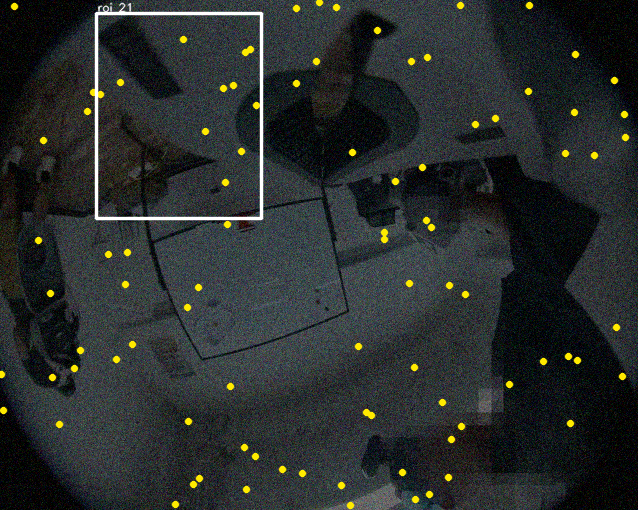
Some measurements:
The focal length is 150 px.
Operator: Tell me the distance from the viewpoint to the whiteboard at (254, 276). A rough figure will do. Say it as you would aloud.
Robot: Ninety-three centimetres.
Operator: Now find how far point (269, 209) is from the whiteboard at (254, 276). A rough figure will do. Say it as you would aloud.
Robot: Forty-five centimetres.
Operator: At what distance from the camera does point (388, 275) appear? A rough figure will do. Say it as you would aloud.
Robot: One hundred eighty centimetres.
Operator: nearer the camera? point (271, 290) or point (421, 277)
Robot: Point (271, 290).
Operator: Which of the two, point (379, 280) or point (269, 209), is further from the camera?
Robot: Point (379, 280).
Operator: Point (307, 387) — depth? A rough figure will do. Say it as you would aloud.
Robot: One hundred fifty-five centimetres.
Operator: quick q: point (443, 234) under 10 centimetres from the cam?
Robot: No.
